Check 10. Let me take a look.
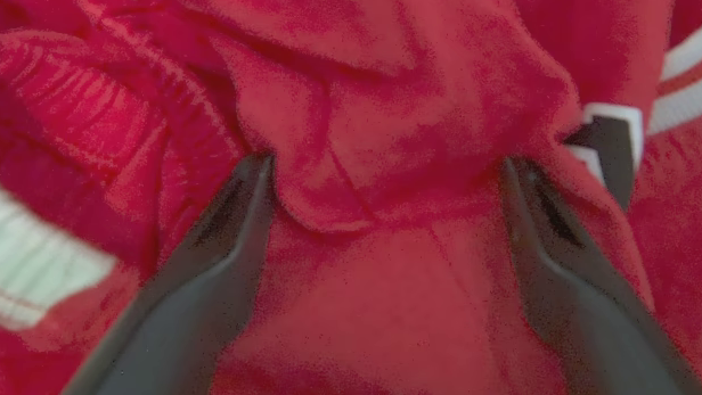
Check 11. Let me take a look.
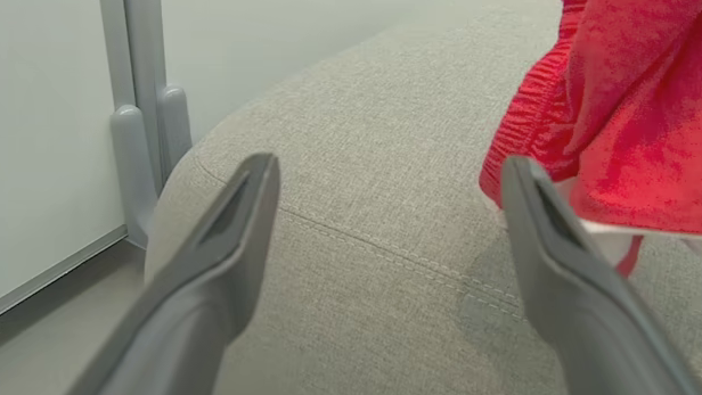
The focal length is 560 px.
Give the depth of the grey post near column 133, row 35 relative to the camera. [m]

~0.626 m.

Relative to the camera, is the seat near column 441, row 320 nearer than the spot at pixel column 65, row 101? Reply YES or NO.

YES.

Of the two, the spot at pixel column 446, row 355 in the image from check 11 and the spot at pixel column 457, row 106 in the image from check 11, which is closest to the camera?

The spot at pixel column 446, row 355 in the image from check 11.

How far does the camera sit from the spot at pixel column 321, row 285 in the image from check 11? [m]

~0.346 m.

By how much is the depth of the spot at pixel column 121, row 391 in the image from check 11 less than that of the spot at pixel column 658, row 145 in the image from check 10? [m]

0.034 m.

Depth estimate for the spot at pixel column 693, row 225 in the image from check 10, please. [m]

~0.104 m.

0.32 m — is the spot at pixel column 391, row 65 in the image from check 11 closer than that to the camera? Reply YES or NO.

NO.

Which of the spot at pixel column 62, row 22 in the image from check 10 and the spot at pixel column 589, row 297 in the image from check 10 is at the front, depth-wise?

The spot at pixel column 589, row 297 in the image from check 10.

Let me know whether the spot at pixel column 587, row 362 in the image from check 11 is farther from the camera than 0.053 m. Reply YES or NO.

YES.

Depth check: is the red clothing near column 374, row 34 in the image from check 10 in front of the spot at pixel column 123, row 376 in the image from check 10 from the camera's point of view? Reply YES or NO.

NO.

